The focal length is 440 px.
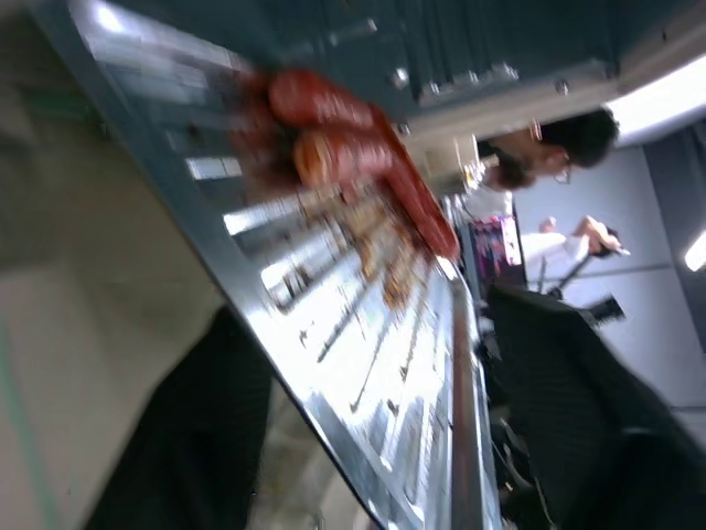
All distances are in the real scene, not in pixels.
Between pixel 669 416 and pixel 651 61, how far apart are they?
25.5cm

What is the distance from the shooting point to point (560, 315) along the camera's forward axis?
0.079 m

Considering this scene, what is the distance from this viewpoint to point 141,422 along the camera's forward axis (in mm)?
69

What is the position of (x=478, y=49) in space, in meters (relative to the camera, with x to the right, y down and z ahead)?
(0.080, -0.140, 0.276)

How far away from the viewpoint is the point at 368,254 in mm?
177

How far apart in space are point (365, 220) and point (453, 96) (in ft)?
0.497

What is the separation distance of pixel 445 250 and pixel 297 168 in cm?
17.6

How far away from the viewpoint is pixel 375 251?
186 mm

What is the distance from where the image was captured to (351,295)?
0.142 meters

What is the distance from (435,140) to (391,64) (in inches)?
2.40

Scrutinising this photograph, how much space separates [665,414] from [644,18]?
25.5 cm

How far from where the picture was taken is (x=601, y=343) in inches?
2.77

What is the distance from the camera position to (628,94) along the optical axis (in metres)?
0.263

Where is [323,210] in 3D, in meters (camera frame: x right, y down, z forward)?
(-0.011, -0.020, 0.158)

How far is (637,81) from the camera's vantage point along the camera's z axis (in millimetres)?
254

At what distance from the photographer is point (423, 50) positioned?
0.926ft

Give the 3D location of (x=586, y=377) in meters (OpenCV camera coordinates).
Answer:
(0.036, 0.017, 0.067)

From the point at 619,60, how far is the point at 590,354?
262 millimetres
